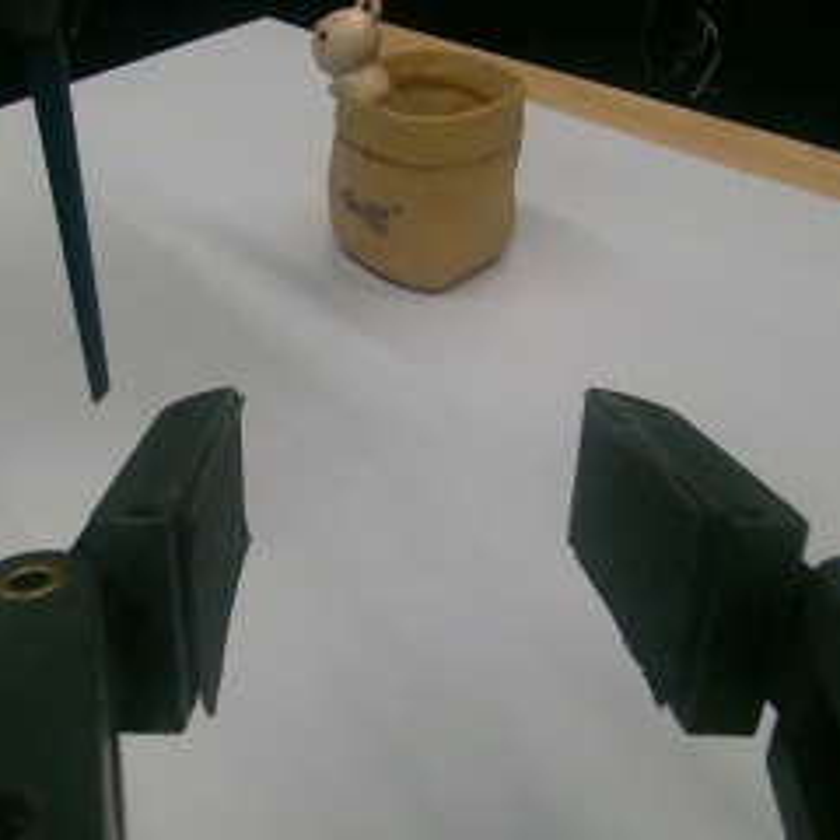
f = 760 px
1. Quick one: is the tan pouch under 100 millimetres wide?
yes
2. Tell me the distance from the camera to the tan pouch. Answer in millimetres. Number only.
282
